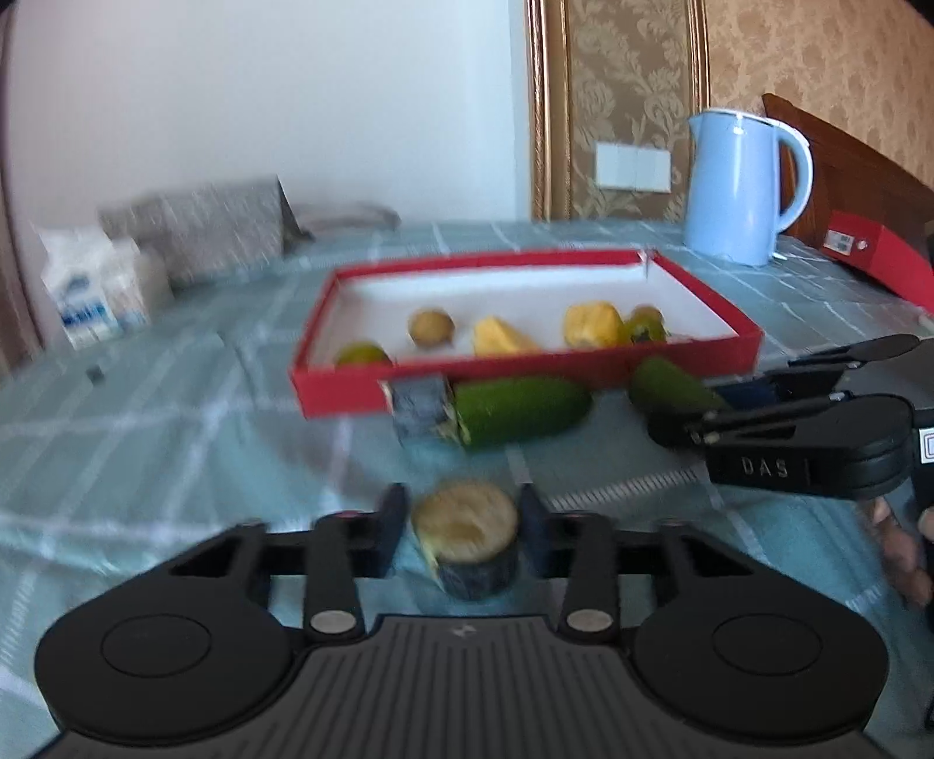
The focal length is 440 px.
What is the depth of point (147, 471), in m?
0.206
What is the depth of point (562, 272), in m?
0.405
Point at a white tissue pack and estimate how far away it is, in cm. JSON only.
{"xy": [105, 288], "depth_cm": 36.1}
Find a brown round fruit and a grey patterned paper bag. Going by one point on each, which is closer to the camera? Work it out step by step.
Brown round fruit: at (429, 327), depth ≈ 29.6 cm
Grey patterned paper bag: at (212, 230), depth ≈ 48.4 cm
Compare the depths: 29.6 < 48.4
Closer to the camera: brown round fruit
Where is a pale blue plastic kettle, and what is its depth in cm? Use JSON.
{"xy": [734, 219], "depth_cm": 50.7}
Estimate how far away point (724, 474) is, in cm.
14.7
